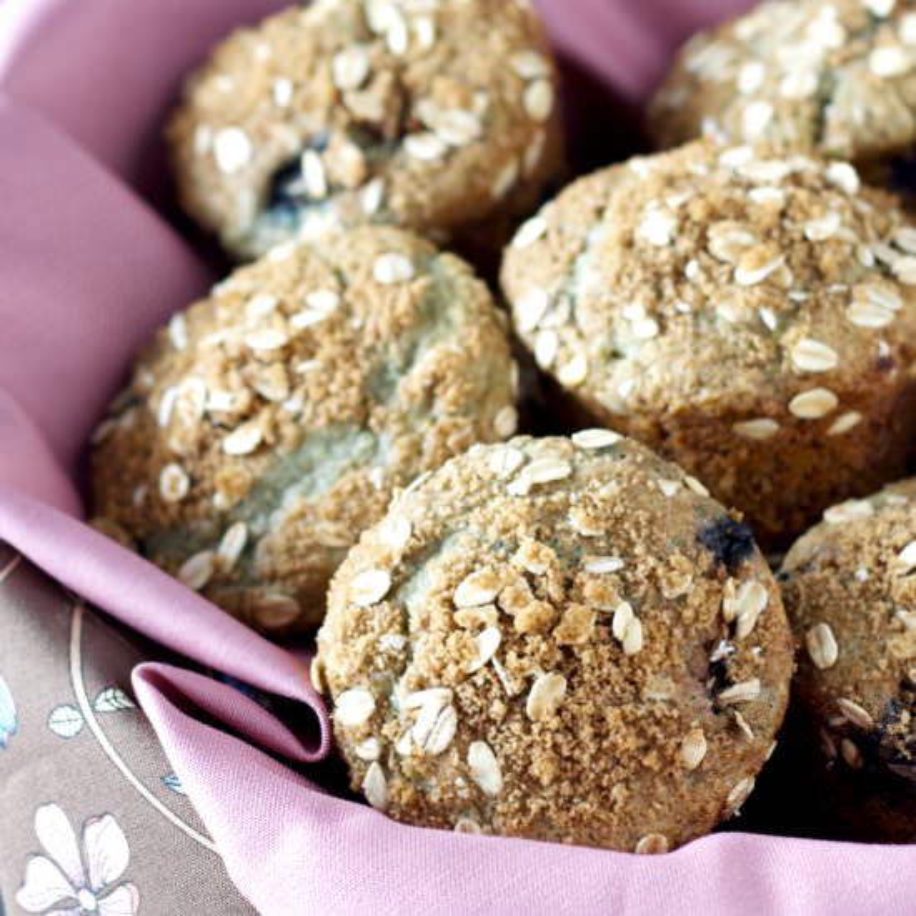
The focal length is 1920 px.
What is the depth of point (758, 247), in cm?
33.7
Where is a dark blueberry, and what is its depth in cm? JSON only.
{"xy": [726, 542], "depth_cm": 30.7}
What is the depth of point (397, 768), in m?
0.297
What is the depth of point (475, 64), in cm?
38.6
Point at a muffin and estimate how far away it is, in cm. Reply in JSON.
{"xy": [557, 650], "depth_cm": 29.3}
